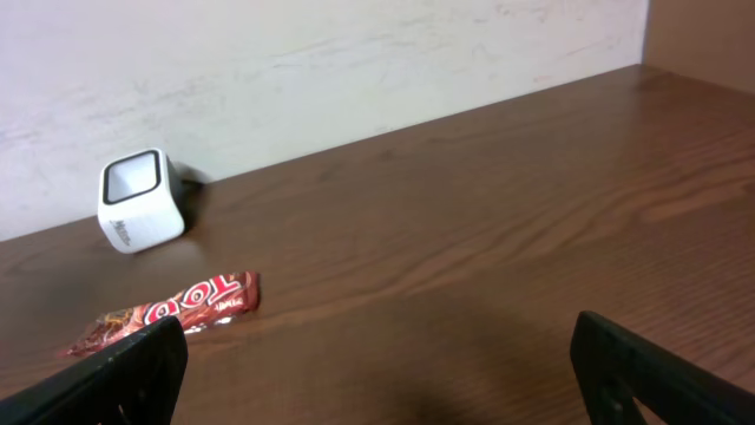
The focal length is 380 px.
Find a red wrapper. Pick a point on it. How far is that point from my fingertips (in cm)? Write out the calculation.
Where the fingertips would meet: pixel (373, 351), depth ≈ 9.5 cm
Red wrapper: pixel (221, 296), depth ≈ 33.9 cm
Ahead = object depth - fingertip depth = 33.9 - 9.5 = 24.4 cm
Right of the fingertips ≈ -13.5 cm
Down from the fingertips ≈ 4.1 cm
Distance = sqrt(ahead^2 + right^2 + down^2) = sqrt(24.4^2 + (-13.5)^2 + 4.1^2) = 28.2 cm
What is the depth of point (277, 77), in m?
0.539
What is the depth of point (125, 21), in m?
0.475
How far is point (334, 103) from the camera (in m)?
0.571
